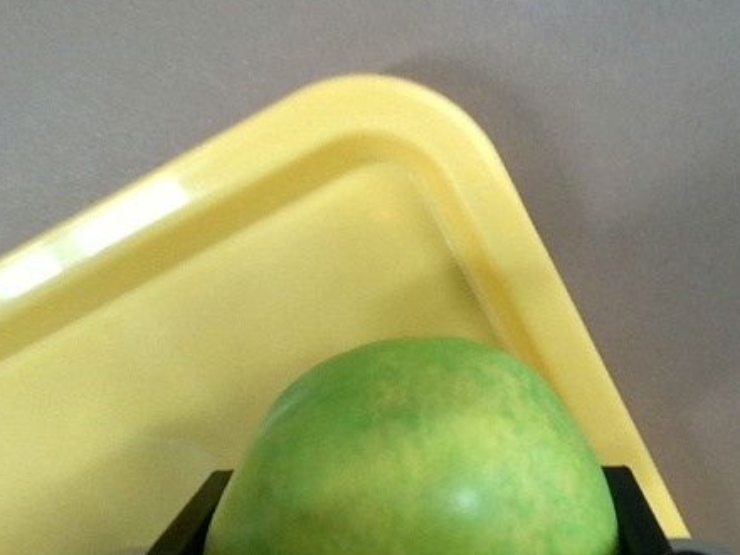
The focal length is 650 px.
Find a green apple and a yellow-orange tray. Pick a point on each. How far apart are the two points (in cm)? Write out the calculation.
Green apple: pixel (411, 490), depth: about 10.6 cm
Yellow-orange tray: pixel (123, 397), depth: about 20.3 cm
Offset across the image: about 9.9 cm
Depth offset = 20.3 - 10.6 = 9.7 cm
Distance = sqrt(offset across the image^2 + depth offset^2) = sqrt(9.9^2 + 9.7^2) = 13.9 cm
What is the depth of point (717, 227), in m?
0.199
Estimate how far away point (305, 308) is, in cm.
19.7
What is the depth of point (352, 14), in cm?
18.3
